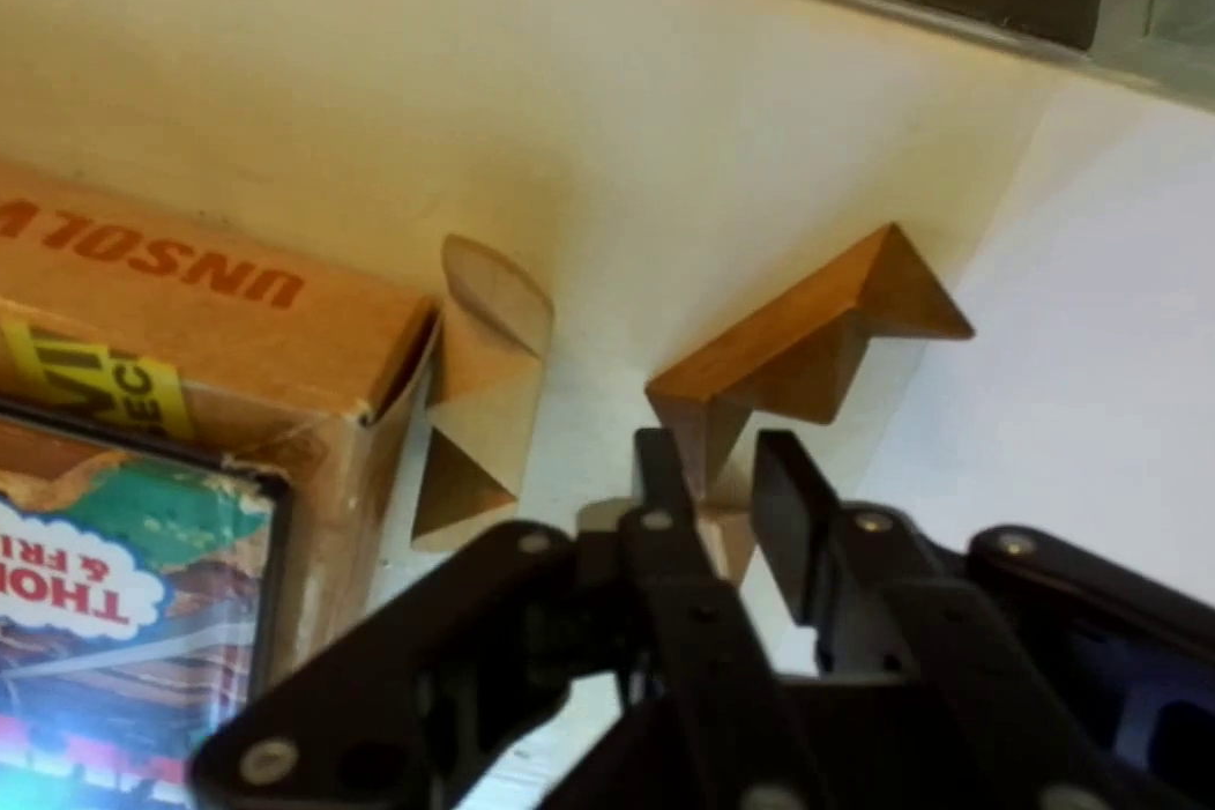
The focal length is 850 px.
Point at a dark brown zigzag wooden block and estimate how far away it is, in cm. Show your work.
Pixel: (795, 335)
Endpoints: (766, 304), (835, 416)
Size in the image = sqrt((835 - 766)^2 + (416 - 304)^2) = 132 px
Real size ≈ 2.9 cm
Distance from the camera = focal length * real size / size in the image = 850 * 2.9 / 132 = 18.7 cm
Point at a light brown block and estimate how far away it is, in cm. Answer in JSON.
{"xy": [493, 383], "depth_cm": 17.0}
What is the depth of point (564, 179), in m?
0.17
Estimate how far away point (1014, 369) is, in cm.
18.5
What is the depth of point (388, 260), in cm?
18.3
